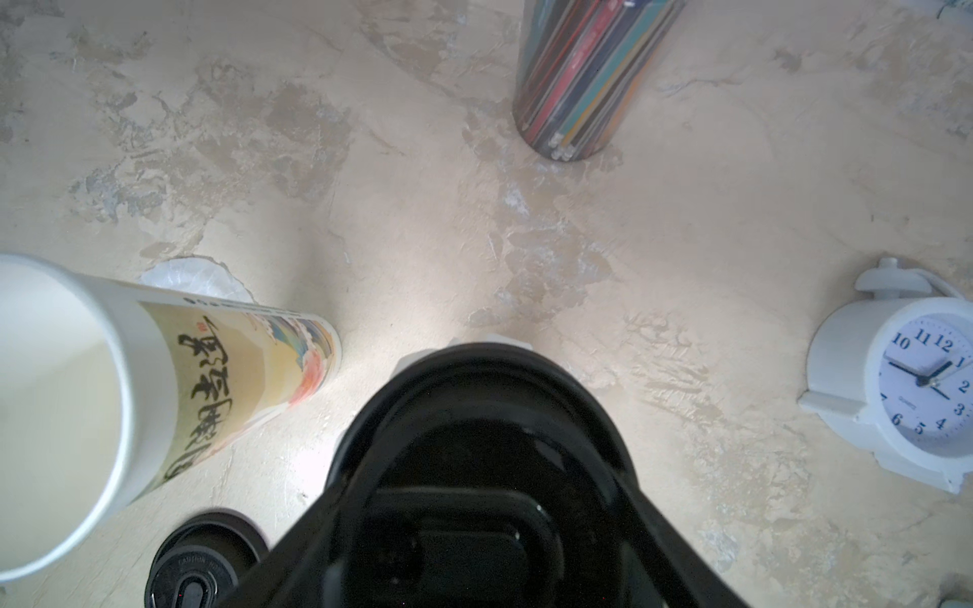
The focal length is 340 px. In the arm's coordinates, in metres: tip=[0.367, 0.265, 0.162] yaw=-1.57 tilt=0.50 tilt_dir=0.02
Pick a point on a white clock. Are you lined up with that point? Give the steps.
White clock: at (869, 372)
Where the gripper would land: (484, 380)
Gap right in the picture ≈ 0.248 m
Gap up in the picture ≈ 0.014 m
Picture right, in the arm's axes = (cos(yaw), sin(yaw)) = (cos(-1.57), sin(-1.57)) = (0.001, -1.000)
Picture up, in the arm's axes = (-sin(yaw), cos(yaw)) = (1.000, 0.001)
Move = gap right * picture right + gap up * picture up = 0.248 * (0.001, -1.000) + 0.014 * (1.000, 0.001) = (0.014, -0.248) m
Goal = tip + move = (0.367, 0.265) + (0.014, -0.248) = (0.381, 0.017) m
Length of the move = sqrt(0.014^2 + (-0.248)^2) = 0.248 m
Lined up (within 0.02 m)? 0.248 >= 0.02, so no
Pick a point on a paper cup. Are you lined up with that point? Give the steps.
Paper cup: at (140, 374)
Where the gripper would land: (484, 380)
Gap right in the picture ≈ -0.105 m
Gap up in the picture ≈ 0.029 m
Picture right, in the arm's axes = (cos(yaw), sin(yaw)) = (cos(-1.57), sin(-1.57)) = (0.001, -1.000)
Picture up, in the arm's axes = (-sin(yaw), cos(yaw)) = (1.000, 0.001)
Move = gap right * picture right + gap up * picture up = -0.105 * (0.001, -1.000) + 0.029 * (1.000, 0.001) = (0.029, 0.105) m
Goal = tip + move = (0.367, 0.265) + (0.029, 0.105) = (0.396, 0.370) m
Length of the move = sqrt(0.029^2 + 0.105^2) = 0.109 m
Lined up (within 0.02 m)? 0.109 >= 0.02, so no
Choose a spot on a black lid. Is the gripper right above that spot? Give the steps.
Black lid: at (208, 554)
Where the gripper would land: (484, 380)
Gap right in the picture ≈ -0.198 m
Gap up in the picture ≈ -0.115 m
Picture right, in the arm's axes = (cos(yaw), sin(yaw)) = (cos(-1.57), sin(-1.57)) = (0.001, -1.000)
Picture up, in the arm's axes = (-sin(yaw), cos(yaw)) = (1.000, 0.001)
Move = gap right * picture right + gap up * picture up = -0.198 * (0.001, -1.000) + (-0.115) * (1.000, 0.001) = (-0.115, 0.198) m
Goal = tip + move = (0.367, 0.265) + (-0.115, 0.198) = (0.252, 0.463) m
Length of the move = sqrt((-0.115)^2 + 0.198^2) = 0.229 m
Lined up (within 0.02 m)? 0.229 >= 0.02, so no
